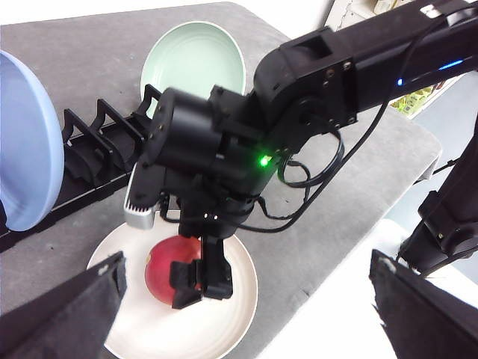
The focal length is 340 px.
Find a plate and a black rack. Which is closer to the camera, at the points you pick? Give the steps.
Plate: at (32, 160), depth ≈ 39.0 cm
Black rack: at (103, 143), depth ≈ 45.2 cm
Comparison: 39.0 < 45.2
Closer: plate
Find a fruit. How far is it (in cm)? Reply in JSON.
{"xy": [180, 248], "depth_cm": 38.4}
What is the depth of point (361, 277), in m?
0.522
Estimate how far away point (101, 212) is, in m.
0.471
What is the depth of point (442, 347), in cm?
8.3
